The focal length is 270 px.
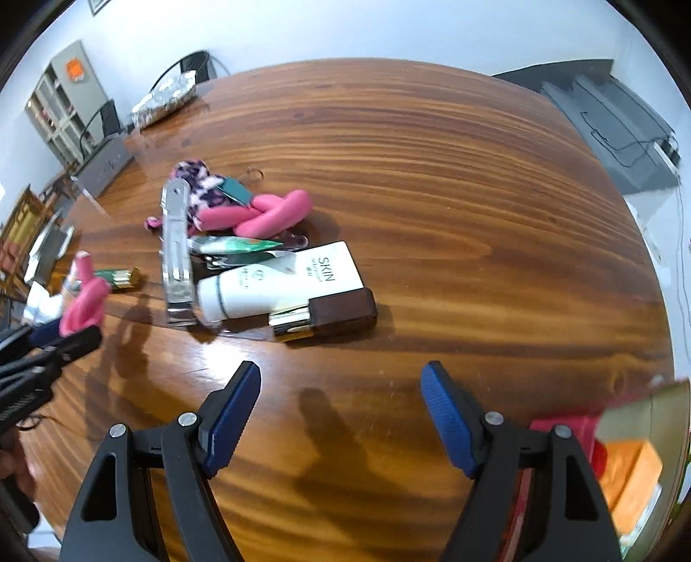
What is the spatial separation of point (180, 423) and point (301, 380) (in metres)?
0.085

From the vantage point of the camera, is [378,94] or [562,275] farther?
[378,94]

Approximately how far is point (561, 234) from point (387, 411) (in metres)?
0.216

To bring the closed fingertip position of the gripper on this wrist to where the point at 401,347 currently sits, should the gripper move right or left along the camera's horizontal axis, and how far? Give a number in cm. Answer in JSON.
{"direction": "right", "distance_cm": 3.5}

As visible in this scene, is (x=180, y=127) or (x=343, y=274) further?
(x=180, y=127)

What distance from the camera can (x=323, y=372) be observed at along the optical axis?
0.149 meters

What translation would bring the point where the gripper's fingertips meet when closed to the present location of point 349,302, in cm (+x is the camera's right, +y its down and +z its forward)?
(0.4, -3.3, 1.5)

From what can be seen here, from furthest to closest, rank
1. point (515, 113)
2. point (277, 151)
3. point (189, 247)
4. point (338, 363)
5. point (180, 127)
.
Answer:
point (180, 127) > point (515, 113) > point (277, 151) > point (189, 247) > point (338, 363)

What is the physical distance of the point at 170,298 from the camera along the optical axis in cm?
13.9

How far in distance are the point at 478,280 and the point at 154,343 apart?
0.790 feet

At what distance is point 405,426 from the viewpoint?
13.1cm

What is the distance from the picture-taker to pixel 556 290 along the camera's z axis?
154 millimetres

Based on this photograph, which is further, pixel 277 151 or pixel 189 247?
pixel 277 151

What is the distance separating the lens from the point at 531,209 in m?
0.189

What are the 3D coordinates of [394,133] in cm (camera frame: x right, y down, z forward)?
(5.8, -17.4, 24.4)

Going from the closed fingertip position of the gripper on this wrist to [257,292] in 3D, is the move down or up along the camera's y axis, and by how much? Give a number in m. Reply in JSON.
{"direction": "up", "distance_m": 0.038}

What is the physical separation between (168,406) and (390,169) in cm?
26.1

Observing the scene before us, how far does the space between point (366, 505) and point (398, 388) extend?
0.072 metres

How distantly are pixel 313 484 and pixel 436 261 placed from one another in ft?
0.529

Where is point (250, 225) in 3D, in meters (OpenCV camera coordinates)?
(-0.060, -0.046, 0.166)

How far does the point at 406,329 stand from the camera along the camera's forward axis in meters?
0.155

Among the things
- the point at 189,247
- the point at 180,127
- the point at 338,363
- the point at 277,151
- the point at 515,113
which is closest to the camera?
the point at 338,363

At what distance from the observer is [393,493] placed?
115 millimetres

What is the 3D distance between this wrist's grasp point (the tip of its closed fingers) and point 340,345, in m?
0.026

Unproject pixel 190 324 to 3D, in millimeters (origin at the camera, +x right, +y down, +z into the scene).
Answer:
(-98, 19, 153)

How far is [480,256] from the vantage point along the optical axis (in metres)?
0.172

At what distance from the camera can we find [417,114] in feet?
0.863
